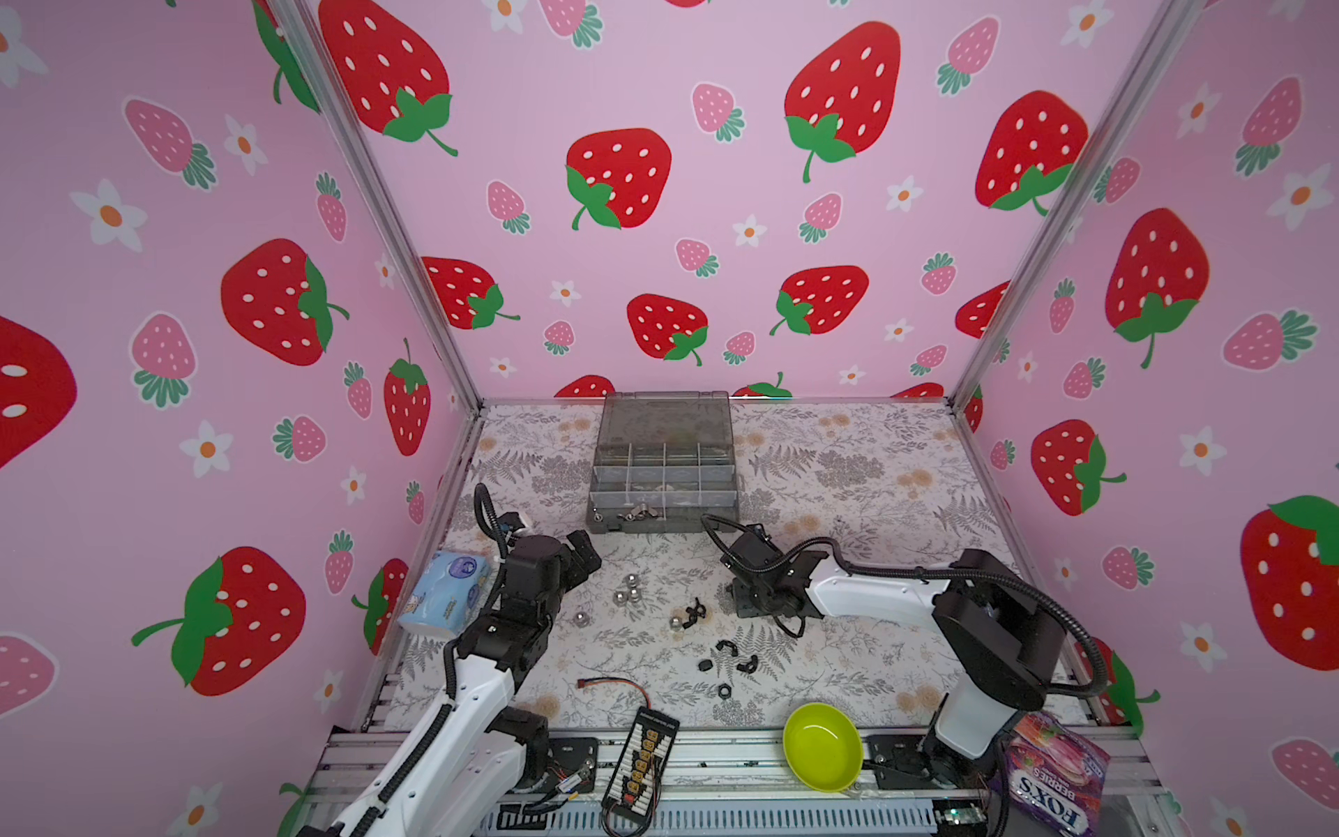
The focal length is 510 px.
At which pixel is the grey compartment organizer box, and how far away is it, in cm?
(667, 464), 112.1 cm
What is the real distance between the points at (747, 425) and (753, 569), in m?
0.541
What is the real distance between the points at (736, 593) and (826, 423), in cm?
53.0
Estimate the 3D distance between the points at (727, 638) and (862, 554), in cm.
31.3
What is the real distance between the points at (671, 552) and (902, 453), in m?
0.568
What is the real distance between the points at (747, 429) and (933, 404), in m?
0.465
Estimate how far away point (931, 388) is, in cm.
125.6
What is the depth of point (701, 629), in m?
0.887
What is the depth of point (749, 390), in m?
1.252
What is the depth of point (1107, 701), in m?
0.837
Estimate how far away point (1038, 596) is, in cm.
42.4
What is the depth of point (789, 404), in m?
1.235
